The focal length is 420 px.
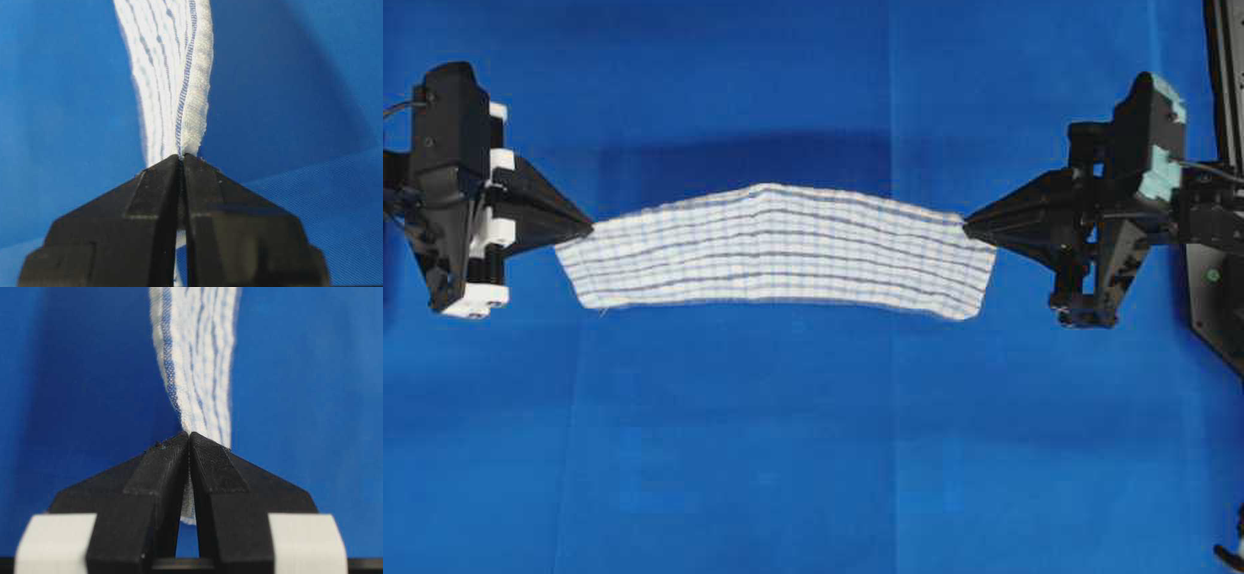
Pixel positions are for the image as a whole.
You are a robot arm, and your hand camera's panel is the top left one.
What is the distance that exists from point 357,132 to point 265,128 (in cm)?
6.7

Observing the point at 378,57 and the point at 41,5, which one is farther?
the point at 41,5

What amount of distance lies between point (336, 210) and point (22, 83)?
0.300 metres

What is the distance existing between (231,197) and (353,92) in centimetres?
25.8

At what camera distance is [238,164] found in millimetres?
312

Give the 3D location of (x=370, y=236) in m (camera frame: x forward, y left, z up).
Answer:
(0.269, -0.116, -0.061)

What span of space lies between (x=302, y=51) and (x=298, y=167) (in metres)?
0.109

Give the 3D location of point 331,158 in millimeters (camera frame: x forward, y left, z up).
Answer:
(301, -101, -11)

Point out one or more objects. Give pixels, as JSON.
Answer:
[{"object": "hem", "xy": [174, 76]}]

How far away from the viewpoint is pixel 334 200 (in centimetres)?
28.5

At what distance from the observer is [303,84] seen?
336 mm

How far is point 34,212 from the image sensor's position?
1.056 ft

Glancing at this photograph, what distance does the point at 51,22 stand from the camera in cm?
42.9

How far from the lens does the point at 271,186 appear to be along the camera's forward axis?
0.982ft

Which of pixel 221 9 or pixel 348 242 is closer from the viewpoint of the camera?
pixel 348 242

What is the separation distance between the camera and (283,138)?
1.036 ft

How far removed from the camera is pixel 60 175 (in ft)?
1.098

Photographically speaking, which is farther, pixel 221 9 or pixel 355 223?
pixel 221 9
